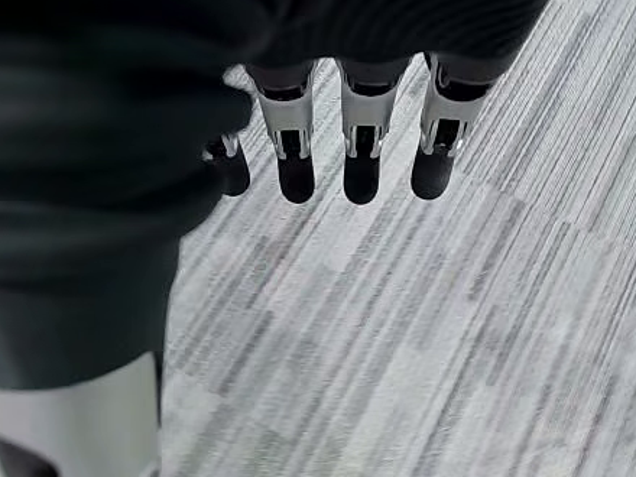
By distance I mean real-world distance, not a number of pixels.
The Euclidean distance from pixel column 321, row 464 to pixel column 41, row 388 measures 54 cm.
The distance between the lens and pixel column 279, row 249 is 65 cm.
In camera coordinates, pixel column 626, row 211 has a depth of 65 cm.
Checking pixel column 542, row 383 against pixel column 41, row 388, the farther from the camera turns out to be pixel column 542, row 383.
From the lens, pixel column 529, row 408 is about 55 cm away.
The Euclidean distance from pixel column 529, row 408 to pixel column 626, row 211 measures 32 cm.
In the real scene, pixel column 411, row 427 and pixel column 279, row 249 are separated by 30 cm, point to point.
